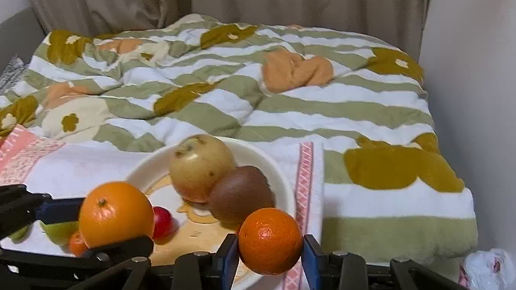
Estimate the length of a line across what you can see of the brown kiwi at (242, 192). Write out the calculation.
True size ≈ 6.2 cm
Endpoints: (210, 209), (267, 181)
Size in pixels = √((267 − 210)² + (209 − 181)²) = 64 px
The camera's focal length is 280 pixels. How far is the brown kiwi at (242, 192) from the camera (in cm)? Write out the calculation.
Depth = focal length × true size / size in pixels = 280 × 6.2 / 64 = 27.1 cm
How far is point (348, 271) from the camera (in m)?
0.086
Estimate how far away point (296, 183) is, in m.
0.330
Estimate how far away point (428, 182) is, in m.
0.412
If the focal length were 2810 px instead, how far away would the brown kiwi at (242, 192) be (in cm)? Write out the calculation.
Depth = focal length × true size / size in pixels = 2810 × 6.2 / 64 = 272.2 cm
